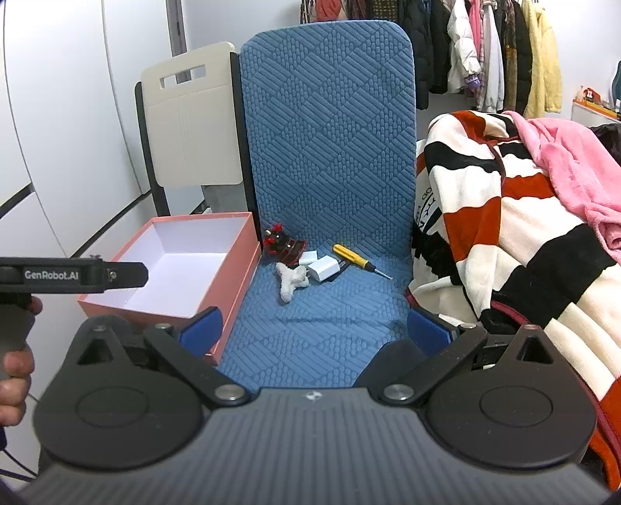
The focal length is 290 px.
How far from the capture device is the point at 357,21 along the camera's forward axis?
43.0cm

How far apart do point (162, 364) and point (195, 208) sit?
1.225 meters

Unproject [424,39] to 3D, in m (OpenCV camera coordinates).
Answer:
(0.540, -0.995, 1.082)

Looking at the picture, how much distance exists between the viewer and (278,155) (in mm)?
597

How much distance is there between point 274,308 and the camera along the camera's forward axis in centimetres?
56.9

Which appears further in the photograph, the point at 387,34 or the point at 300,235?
the point at 300,235

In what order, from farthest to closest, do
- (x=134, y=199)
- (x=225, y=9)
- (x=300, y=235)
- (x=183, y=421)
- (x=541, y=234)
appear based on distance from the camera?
(x=225, y=9), (x=134, y=199), (x=300, y=235), (x=541, y=234), (x=183, y=421)

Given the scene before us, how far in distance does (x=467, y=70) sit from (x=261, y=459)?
149.6cm

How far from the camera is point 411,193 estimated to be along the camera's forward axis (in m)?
0.581

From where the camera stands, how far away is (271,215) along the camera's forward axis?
672 millimetres

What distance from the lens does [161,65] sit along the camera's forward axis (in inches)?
21.81

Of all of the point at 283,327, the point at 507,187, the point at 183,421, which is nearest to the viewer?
the point at 183,421

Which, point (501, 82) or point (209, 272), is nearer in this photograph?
point (209, 272)

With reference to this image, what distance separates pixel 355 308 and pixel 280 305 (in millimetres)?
152

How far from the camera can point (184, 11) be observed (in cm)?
147.8

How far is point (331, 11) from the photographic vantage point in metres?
1.176

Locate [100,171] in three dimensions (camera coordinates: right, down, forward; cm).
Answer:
(-64.7, -21.2, 68.1)

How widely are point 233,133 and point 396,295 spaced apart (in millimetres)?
499

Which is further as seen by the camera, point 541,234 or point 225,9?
point 225,9

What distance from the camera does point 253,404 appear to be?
5.3 centimetres

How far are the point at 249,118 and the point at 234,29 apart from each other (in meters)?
1.544

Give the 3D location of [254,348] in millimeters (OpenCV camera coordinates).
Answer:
(-107, 192, 489)

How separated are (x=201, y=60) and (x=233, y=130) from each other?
191mm
